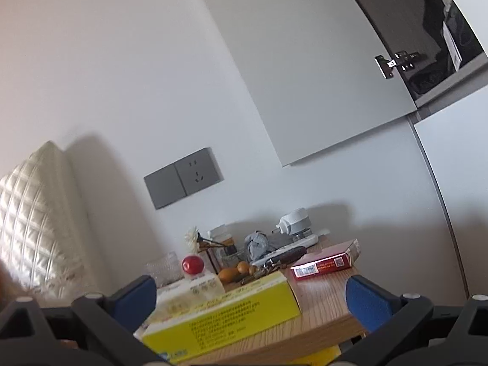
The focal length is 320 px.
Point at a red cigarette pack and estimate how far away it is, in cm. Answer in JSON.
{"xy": [339, 257], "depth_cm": 36.9}
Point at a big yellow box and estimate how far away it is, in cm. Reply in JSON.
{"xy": [263, 303], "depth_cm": 29.1}
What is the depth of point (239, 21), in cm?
67.2
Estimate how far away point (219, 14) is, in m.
0.677
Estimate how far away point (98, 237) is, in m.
0.743
